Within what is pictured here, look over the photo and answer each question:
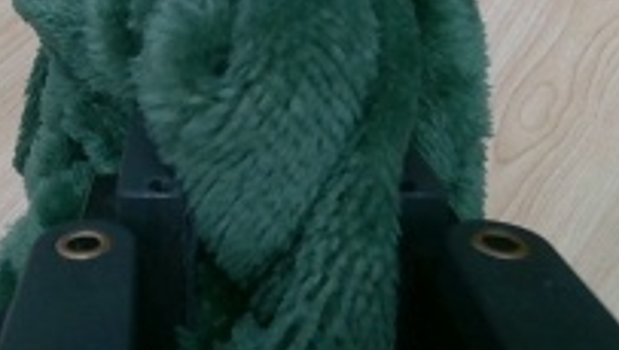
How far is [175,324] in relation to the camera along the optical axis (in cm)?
8.0

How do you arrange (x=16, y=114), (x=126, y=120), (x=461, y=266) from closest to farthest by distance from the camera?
(x=461, y=266)
(x=126, y=120)
(x=16, y=114)

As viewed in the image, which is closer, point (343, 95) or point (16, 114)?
point (343, 95)

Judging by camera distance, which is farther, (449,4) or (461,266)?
(449,4)

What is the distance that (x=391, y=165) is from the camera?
8.3cm

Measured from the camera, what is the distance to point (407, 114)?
87 mm

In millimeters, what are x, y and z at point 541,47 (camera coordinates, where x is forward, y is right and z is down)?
(314, 101, -58)

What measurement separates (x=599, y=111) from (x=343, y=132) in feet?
0.847

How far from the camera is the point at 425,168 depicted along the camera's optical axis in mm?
89

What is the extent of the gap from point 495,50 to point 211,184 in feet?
0.845

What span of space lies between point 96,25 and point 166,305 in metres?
0.040

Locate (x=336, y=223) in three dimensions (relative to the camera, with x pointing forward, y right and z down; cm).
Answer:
(7.9, 0.3, 0.5)

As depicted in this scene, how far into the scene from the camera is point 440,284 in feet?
0.254

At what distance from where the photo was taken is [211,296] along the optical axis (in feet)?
0.267

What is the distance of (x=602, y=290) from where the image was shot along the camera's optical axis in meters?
0.289

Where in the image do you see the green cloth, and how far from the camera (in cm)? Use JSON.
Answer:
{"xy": [257, 59], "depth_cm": 7.8}

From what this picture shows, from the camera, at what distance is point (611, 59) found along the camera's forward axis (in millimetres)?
315
